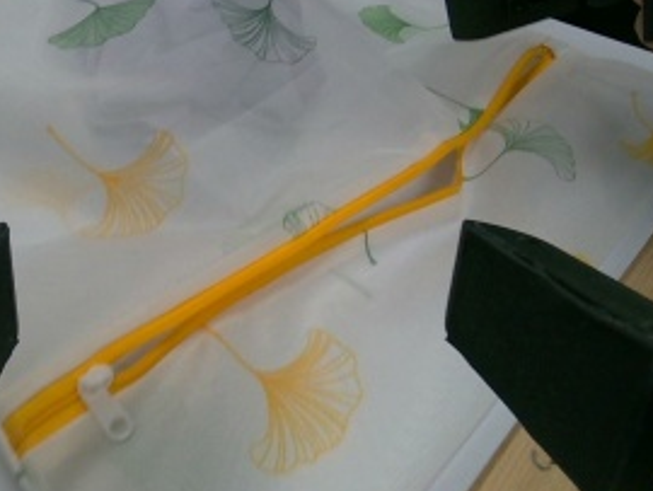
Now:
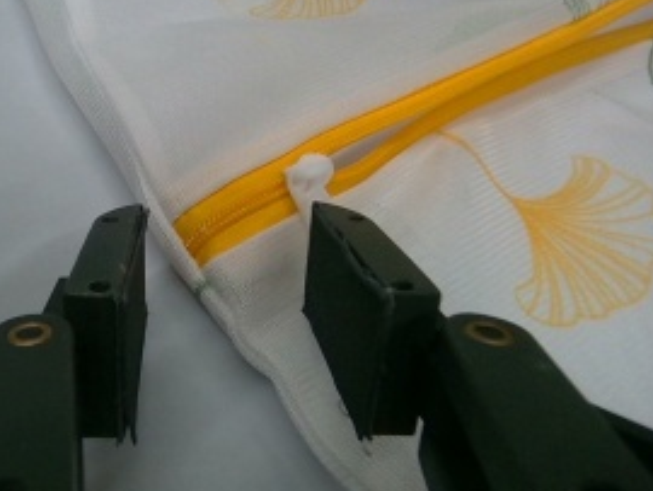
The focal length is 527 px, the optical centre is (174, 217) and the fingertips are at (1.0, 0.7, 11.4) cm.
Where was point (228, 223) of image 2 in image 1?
[38, 424]
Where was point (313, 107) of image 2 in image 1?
[110, 319]
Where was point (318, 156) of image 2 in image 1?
[102, 366]
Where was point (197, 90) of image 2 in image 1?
[26, 313]
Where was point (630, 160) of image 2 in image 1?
[345, 330]
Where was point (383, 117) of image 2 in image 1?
[152, 329]
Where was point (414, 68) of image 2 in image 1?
[188, 277]
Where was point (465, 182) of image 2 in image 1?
[220, 366]
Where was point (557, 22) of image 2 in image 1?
[282, 241]
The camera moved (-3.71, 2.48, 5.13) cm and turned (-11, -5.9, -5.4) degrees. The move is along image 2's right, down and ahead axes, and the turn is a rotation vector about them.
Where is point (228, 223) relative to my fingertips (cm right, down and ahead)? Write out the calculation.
Same point in image 1: (38, 424)
Lens distortion: small
Corrected for the turn = (38, 424) rotated by (11, 5.9, 5.4) degrees = (87, 301)
Parallax in x = 87 - 228 = -141 px
Pixels from centre = 87 - 174 = -87 px
Depth = (focal length * move right - pixels from centre * move ahead) / parallax = (527 * (-3.71) - (-87) * 5.13) / (-141) = (-1955.17 - (-446.31)) / (-141) = -1508.86 / (-141) = 10.7 cm
Right of the camera = (x - centre x) * depth / focal length = (228 - 174) * 10.7 / 527 = 1.1 cm
Down from the camera = (y - centre y) * depth / focal length = (223 - 217) * 10.7 / 527 = 0.1 cm
Offset = (right, down, depth) - fingertips = (1.1, 0.1, 10.7) - (1.0, 0.7, 11.4) = (0.1, -0.6, -0.7) cm
Between the fingers? yes
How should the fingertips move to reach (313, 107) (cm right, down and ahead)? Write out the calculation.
Same point in image 1: (110, 319)
Lens distortion: small
Corrected for the turn = (110, 319) rotated by (11, 5.9, 5.4) degrees = (161, 213)
Parallax in x = 161 - 313 = -152 px
Pixels from centre = 161 - 174 = -13 px
Depth = (focal length * move right - pixels from centre * move ahead) / parallax = (527 * (-3.71) - (-13) * 5.13) / (-152) = (-1955.17 - (-66.69)) / (-152) = -1888.48 / (-152) = 12.4 cm
Right of the camera = (x - centre x) * depth / focal length = (313 - 174) * 12.4 / 527 = 3.3 cm
Down from the camera = (y - centre y) * depth / focal length = (107 - 217) * 12.4 / 527 = -2.6 cm
Offset = (right, down, depth) - fingertips = (3.3, -2.6, 12.4) - (1.0, 0.7, 11.4) = (2.3, -3.3, 1.0) cm
Between the fingers? no
